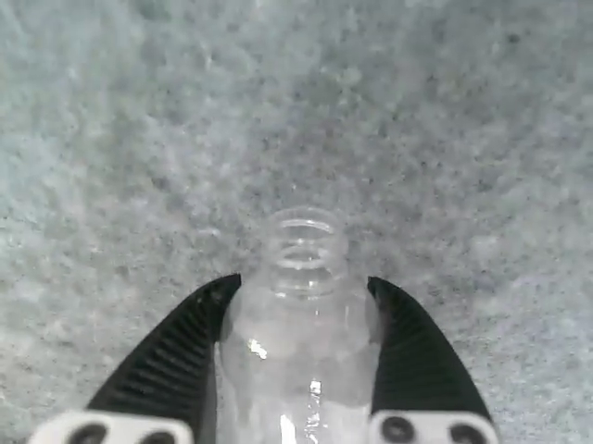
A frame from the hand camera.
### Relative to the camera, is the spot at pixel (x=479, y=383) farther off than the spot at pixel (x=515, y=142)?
yes

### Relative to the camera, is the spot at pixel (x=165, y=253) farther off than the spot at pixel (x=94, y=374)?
no

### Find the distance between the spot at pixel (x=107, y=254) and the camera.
roughly 0.144 m

